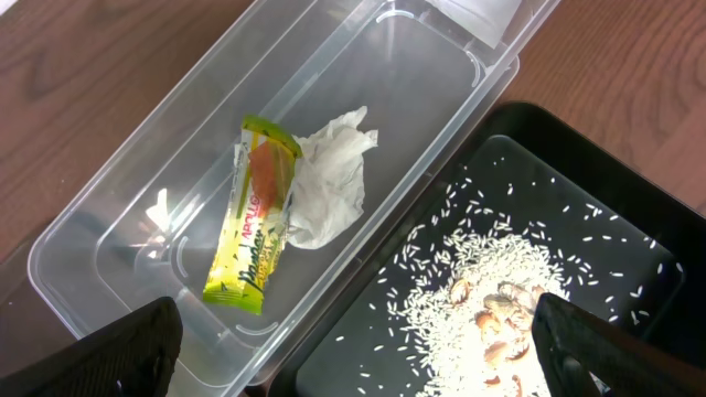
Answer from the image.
<question>In a straight line, how far is the tissue from the fingertips, in metres? Number only.</question>
<answer>0.167</answer>
<question>Is the wrapper on the gripper's right or left side?</question>
<answer>left</answer>
<question>does the tool need to go right to center on the tub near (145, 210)</question>
<answer>no</answer>
<question>Whether the black tray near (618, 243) is to the gripper's right.</question>
<answer>yes</answer>
